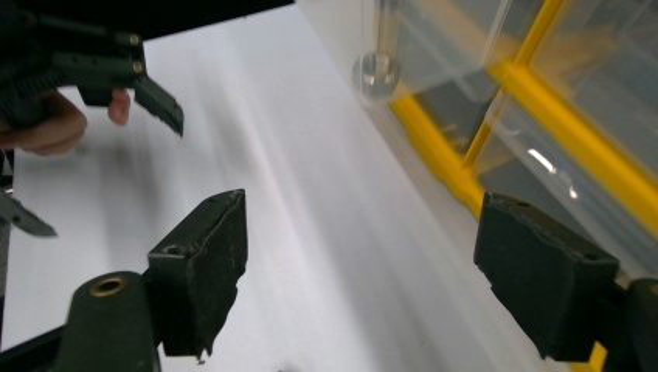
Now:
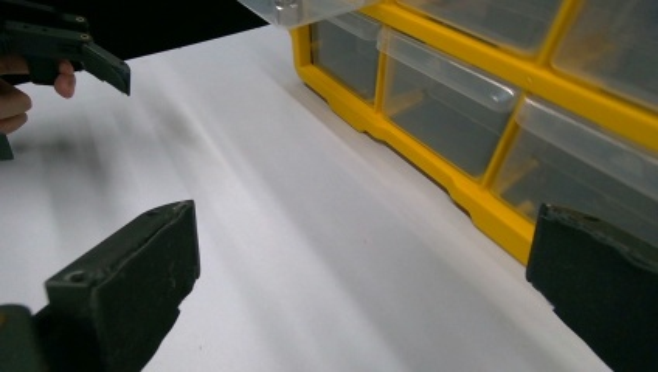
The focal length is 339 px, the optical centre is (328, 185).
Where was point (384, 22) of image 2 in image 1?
[503, 87]
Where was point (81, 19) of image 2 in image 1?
[135, 38]
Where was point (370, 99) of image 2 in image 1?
[458, 148]
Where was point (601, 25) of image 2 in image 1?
out of view
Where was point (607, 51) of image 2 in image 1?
out of view
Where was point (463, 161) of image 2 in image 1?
hidden
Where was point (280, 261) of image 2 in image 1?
[325, 349]
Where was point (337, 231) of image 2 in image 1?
[392, 322]
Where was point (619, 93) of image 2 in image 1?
out of view
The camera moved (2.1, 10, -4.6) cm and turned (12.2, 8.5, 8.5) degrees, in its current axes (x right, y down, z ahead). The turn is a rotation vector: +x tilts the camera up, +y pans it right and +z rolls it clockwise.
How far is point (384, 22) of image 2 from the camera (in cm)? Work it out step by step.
Same point in image 1: (503, 87)
Lens distortion: small
Without the rotation = (503, 87) rotated by (-12.2, -8.5, -8.5) degrees = (428, 146)
Disparity in y = 146 - 22 = 124 px
Pixels from centre = 146 - 185 = -39 px
Depth = (focal length × move down - pixels from centre × move ahead) / disparity = (339 × 10 - (-39) × (-4.6)) / 124 = (3390 - 179.4) / 124 = 3210.6 / 124 = 25.9 cm
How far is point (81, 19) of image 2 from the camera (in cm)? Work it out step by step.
Same point in image 1: (135, 38)
Lens distortion: small
Without the rotation = (135, 38) rotated by (-12.2, -8.5, -8.5) degrees = (61, 141)
Disparity in y = 141 - 19 = 122 px
Pixels from centre = 141 - 185 = -44 px
Depth = (focal length × move down - pixels from centre × move ahead) / disparity = (339 × 10 - (-44) × (-4.6)) / 122 = (3390 - 202.4) / 122 = 3187.6 / 122 = 26.1 cm
